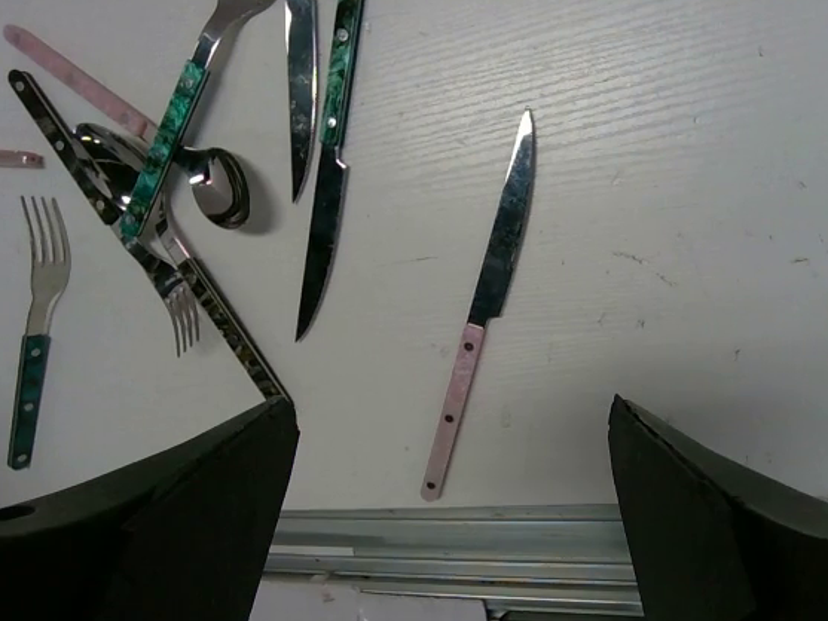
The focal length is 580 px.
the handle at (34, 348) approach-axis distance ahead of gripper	18 centimetres.
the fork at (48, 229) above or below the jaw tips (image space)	Above.
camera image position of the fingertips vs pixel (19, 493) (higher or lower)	Higher.
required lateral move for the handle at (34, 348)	Left.
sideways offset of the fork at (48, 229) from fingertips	29 centimetres to the left.
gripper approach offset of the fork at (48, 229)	23 centimetres.
